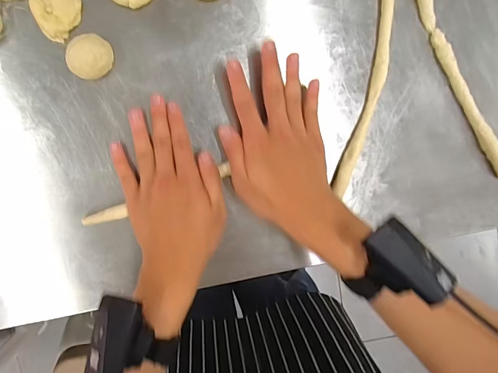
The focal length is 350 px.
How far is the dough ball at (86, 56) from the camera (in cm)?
35.6
